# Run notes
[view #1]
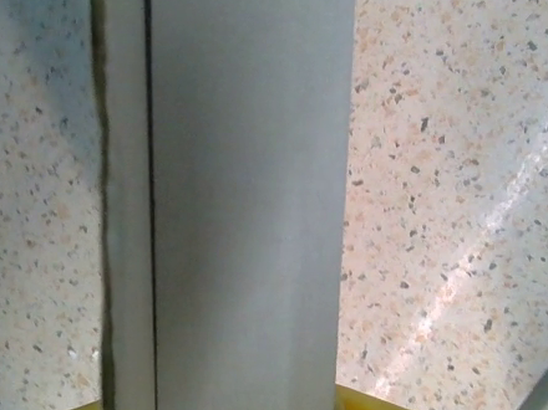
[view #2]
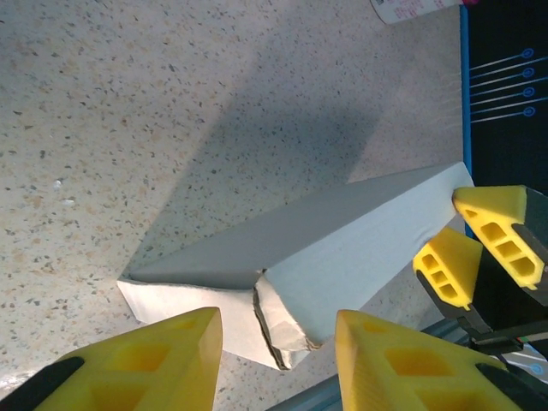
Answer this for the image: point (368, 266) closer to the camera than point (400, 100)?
yes
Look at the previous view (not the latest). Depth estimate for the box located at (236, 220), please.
6.4 cm
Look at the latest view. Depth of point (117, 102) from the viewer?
19.6 cm
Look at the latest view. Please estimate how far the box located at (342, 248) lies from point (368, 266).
1.5 cm
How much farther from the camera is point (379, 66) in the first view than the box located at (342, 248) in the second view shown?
7.0 cm
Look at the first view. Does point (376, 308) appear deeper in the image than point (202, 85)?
yes
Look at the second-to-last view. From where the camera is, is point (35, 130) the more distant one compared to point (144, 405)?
yes
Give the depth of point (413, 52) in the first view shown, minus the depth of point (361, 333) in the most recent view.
12.0 cm
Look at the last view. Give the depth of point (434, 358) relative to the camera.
6.6 cm
